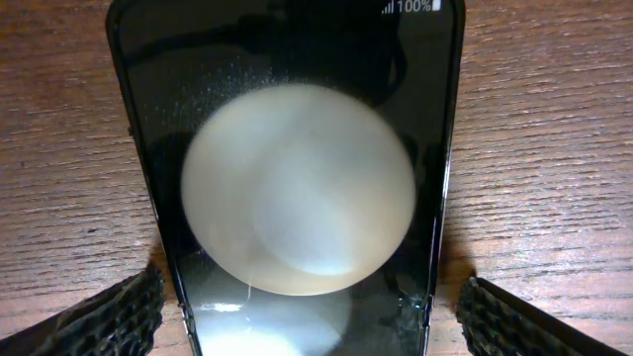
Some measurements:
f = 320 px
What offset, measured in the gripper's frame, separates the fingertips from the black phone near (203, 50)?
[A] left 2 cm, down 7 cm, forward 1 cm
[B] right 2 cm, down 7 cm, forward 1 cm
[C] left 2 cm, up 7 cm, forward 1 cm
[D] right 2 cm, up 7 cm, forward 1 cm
C

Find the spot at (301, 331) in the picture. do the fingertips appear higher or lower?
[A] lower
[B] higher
B

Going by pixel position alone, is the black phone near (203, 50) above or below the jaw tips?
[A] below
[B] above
B

